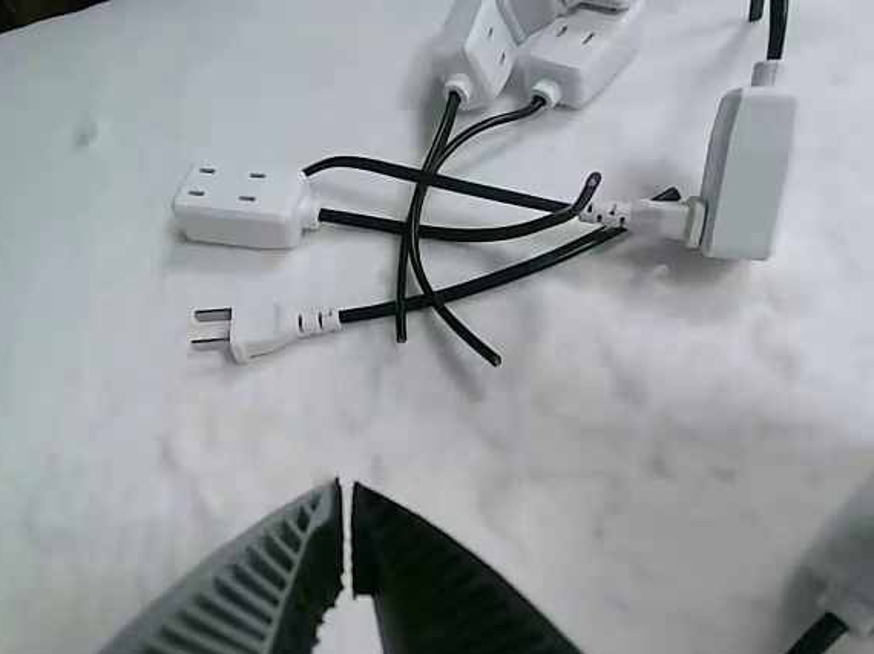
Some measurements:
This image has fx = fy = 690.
- the outlet socket_width: 2.9 centimeters
- the outlet socket length: 5.6 centimeters
- distance the table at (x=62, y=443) to the loose two-prong plug at (x=252, y=327): 7.9 centimeters
